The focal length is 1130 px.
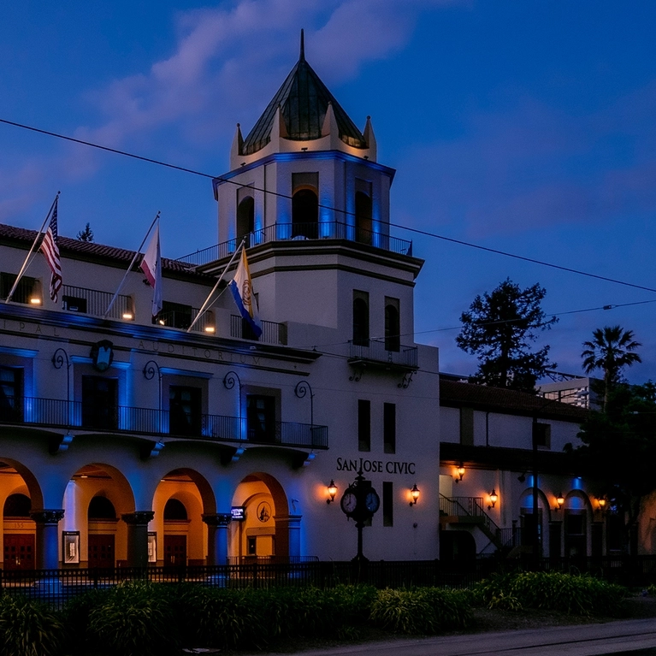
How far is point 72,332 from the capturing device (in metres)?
36.8

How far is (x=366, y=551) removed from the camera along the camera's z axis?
43.8 m

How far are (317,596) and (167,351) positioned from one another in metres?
17.4

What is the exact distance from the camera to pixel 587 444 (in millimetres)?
54031

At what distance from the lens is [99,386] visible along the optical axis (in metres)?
37.8

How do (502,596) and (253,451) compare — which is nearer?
(502,596)

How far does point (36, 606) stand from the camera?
62.7 feet

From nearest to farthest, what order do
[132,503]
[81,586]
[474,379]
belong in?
[81,586], [132,503], [474,379]

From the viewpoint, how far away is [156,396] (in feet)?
128

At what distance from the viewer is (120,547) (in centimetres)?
4144

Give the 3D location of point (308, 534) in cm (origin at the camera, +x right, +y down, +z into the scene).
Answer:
(-74, 774, 4241)

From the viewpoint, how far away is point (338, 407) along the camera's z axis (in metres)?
44.3

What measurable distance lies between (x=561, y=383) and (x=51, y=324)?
153 ft

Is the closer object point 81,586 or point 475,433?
point 81,586

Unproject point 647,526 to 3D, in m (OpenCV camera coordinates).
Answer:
(15.71, 9.77, 55.84)

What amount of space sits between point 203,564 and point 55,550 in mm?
8402

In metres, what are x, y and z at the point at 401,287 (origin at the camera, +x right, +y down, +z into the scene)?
(3.10, -1.69, 47.72)

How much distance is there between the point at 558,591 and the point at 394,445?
18153 millimetres

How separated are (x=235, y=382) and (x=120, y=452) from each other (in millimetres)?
5436

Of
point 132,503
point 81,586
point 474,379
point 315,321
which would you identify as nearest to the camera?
point 81,586

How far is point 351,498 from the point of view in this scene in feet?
105

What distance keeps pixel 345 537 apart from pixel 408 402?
6536 mm

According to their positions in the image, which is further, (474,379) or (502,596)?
(474,379)
